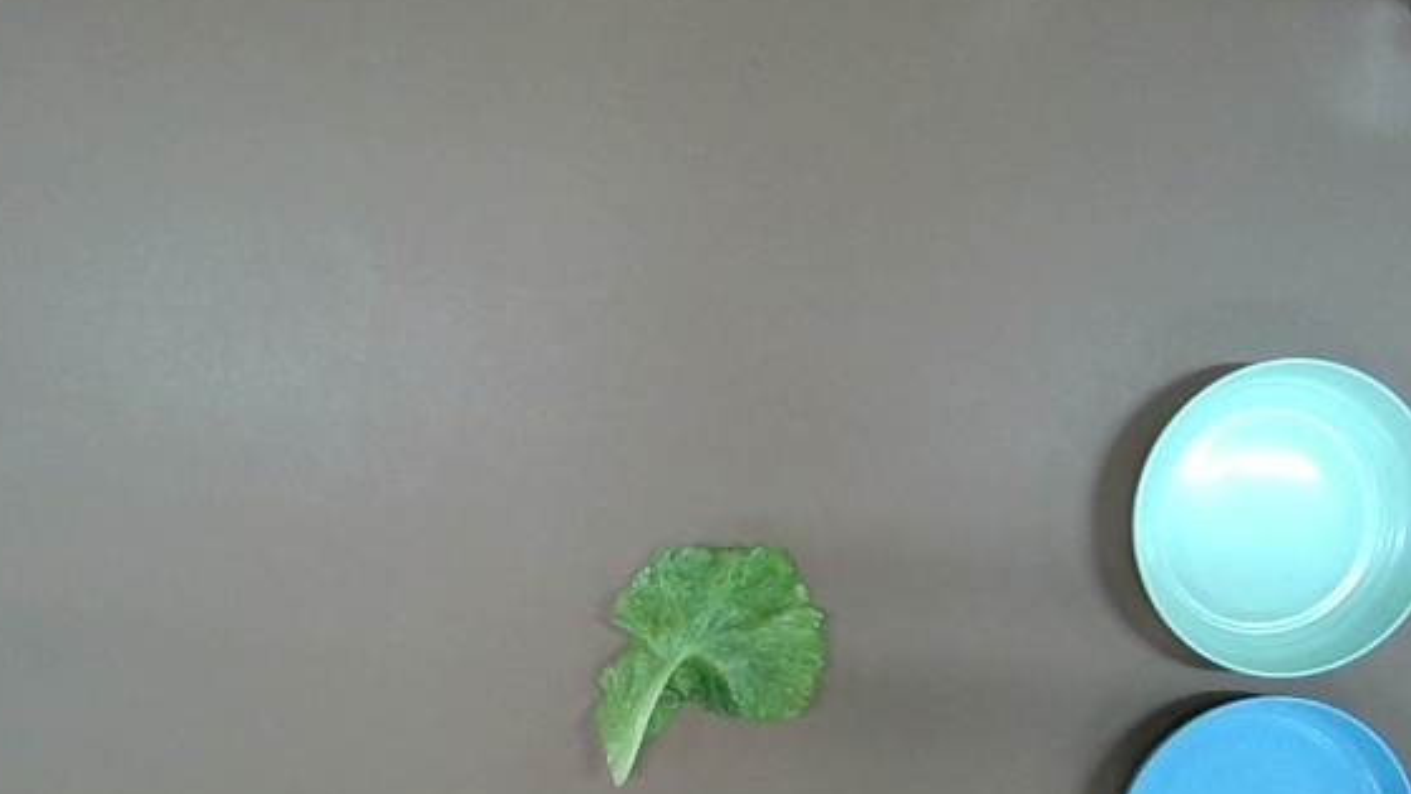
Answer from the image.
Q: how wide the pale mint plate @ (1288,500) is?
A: It measures about 19.8 centimetres.
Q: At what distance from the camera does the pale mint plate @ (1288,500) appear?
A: Maybe 61.6 centimetres.
